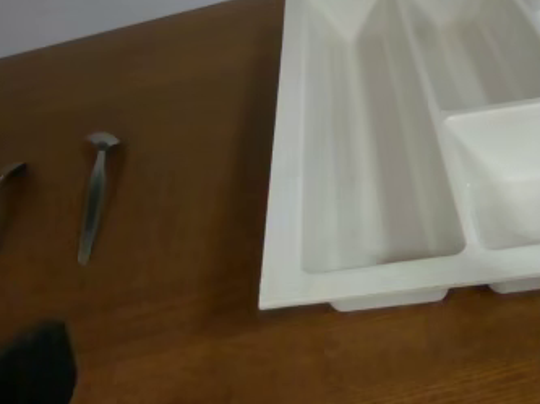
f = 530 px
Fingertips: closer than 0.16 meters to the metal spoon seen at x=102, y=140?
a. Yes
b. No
b

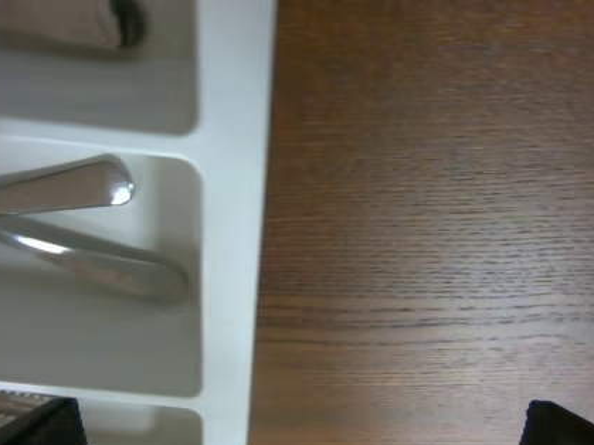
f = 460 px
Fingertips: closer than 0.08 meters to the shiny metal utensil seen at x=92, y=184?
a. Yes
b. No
b

